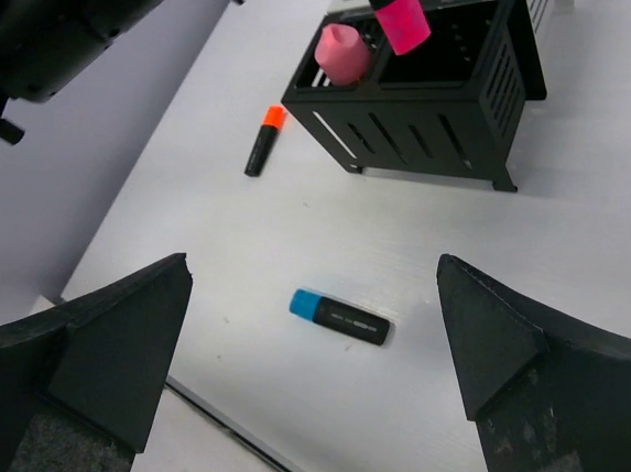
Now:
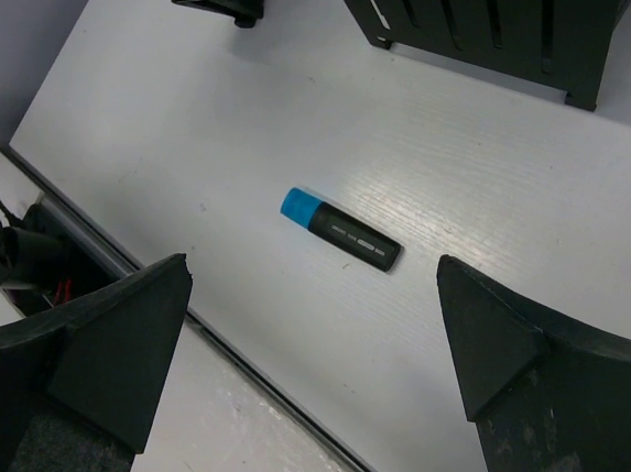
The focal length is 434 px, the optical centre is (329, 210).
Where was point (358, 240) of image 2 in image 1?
[353, 322]
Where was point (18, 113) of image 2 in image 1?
[70, 270]
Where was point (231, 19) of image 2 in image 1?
[242, 171]
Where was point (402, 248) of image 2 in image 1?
[391, 323]
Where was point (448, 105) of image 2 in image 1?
[411, 206]
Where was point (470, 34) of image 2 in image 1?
[410, 152]
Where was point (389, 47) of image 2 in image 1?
[361, 172]
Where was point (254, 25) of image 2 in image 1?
[260, 174]
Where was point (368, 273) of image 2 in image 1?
[366, 350]
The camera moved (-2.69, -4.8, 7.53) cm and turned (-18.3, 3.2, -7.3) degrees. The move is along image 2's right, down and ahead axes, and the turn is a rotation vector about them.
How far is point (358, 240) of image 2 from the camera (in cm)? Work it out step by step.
Same point in image 1: (353, 322)
Lens distortion: small
With the camera's turn undone = (353, 322) rotated by (18.3, -3.2, 7.3) degrees = (323, 182)
Shift in y = 182 - 240 = -58 px
Pixels from centre = 182 - 210 = -28 px
Depth = (focal length * move down - pixels from centre * move ahead) / shift = (434 * (-4.8) - (-28) * 7.53) / (-58) = (-2083.2 - (-210.84)) / (-58) = -1872.36 / (-58) = 32.3 cm
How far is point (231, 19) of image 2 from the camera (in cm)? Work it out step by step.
Same point in image 1: (242, 171)
Lens distortion: small
With the camera's turn undone = (242, 171) rotated by (18.3, -3.2, 7.3) degrees = (223, 7)
Shift in y = 7 - 19 = -12 px
Pixels from centre = 7 - 210 = -203 px
Depth = (focal length * move down - pixels from centre * move ahead) / shift = (434 * (-4.8) - (-203) * 7.53) / (-12) = (-2083.2 - (-1528.59)) / (-12) = -554.61 / (-12) = 46.2 cm
